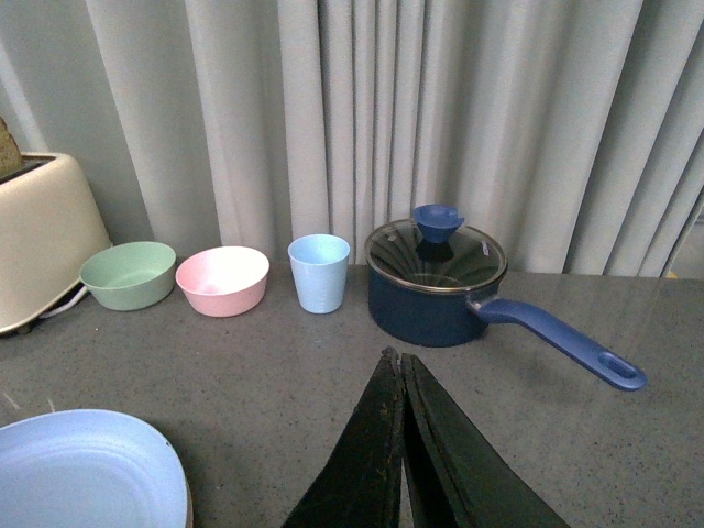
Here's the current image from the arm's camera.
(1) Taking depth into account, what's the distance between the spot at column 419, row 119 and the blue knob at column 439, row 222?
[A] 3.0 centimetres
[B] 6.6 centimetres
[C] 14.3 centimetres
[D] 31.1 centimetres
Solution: C
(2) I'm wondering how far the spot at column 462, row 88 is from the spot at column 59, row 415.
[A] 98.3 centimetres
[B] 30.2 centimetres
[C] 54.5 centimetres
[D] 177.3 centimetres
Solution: C
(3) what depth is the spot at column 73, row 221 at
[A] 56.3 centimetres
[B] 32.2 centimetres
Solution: A
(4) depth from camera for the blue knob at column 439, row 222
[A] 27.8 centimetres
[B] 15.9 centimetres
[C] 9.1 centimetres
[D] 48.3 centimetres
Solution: D
